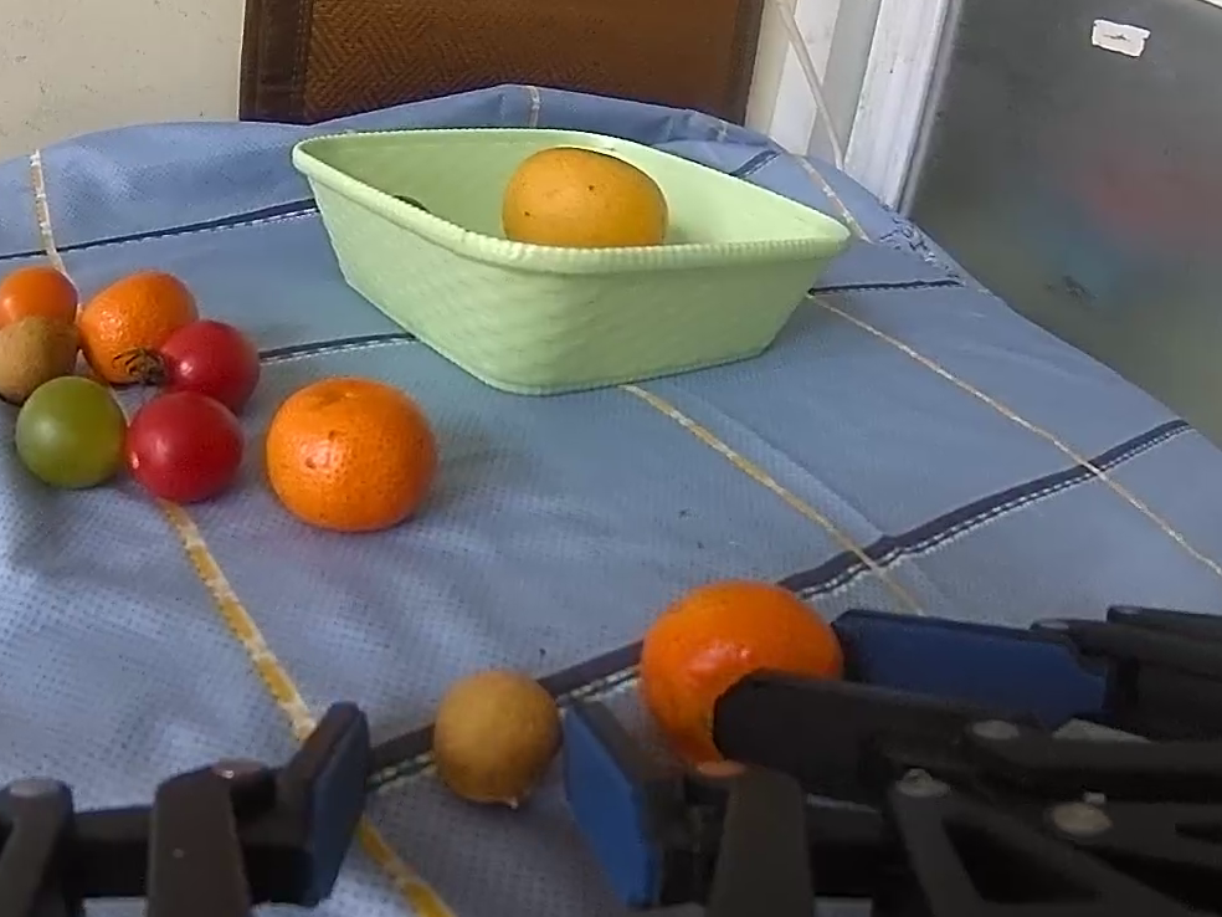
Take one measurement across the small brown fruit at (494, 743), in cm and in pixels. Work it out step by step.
Physical size ≈ 2.3 cm
Edges: (490, 803), (501, 670)
Apparent size = sqrt((501 - 490)^2 + (803 - 670)^2) = 133 px
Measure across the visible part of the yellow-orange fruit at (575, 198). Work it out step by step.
Physical size ≈ 5.9 cm
Edges: (504, 198), (663, 198)
Apparent size = 663 - 504 = 159 px
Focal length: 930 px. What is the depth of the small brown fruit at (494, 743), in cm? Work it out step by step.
Depth = focal length * physical size / apparent size = 930 * 2.3 / 133 = 16.1 cm
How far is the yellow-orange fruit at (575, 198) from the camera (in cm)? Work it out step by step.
Depth = focal length * physical size / apparent size = 930 * 5.9 / 159 = 34.5 cm
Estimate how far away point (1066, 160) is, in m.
0.492
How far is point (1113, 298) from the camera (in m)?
0.492
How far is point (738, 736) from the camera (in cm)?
14.4
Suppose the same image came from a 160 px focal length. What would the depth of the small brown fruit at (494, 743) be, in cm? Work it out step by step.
Depth = focal length * physical size / apparent size = 160 * 2.3 / 133 = 2.8 cm
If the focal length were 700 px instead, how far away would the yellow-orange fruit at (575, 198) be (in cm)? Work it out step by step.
Depth = focal length * physical size / apparent size = 700 * 5.9 / 159 = 26.0 cm
